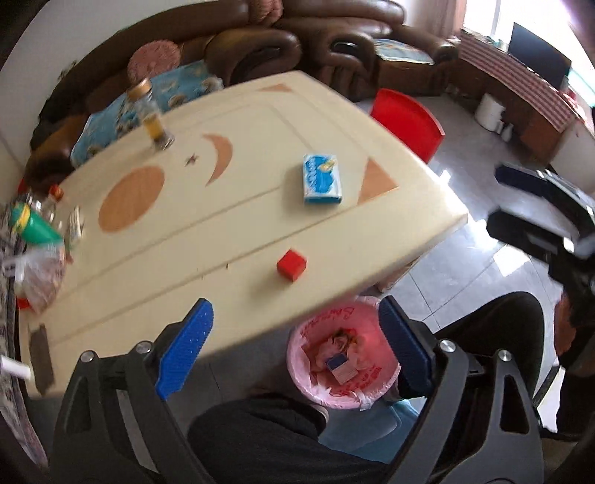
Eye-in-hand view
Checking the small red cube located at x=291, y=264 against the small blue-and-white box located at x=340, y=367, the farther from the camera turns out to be the small blue-and-white box.
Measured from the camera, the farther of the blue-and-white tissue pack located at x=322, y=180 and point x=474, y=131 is point x=474, y=131.
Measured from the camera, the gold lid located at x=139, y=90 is 33.5 cm away.
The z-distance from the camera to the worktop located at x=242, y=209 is 38.3 cm.
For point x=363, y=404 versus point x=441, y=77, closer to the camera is point x=363, y=404.
